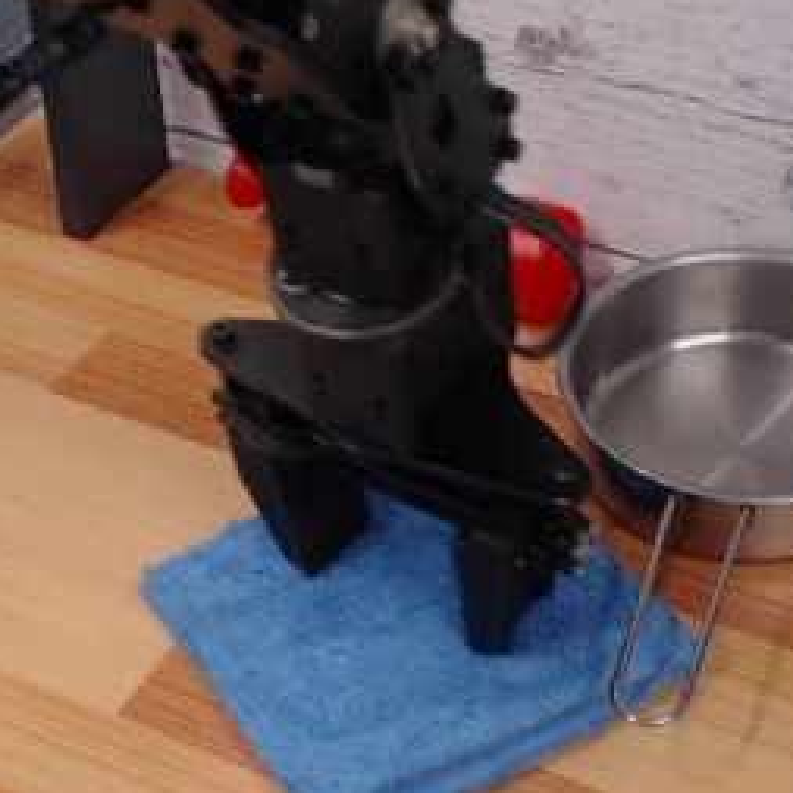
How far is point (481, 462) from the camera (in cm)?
41.4
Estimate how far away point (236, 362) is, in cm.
43.8
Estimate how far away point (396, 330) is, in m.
0.38
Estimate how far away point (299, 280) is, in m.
0.39
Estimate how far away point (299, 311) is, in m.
0.38
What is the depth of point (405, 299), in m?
0.38
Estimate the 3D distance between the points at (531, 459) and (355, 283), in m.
0.06
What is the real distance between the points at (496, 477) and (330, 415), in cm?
4.0
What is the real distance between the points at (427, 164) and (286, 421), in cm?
11.3
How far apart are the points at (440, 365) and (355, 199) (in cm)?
5.8
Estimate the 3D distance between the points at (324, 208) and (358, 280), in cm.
1.8
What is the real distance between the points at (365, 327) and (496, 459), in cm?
5.1
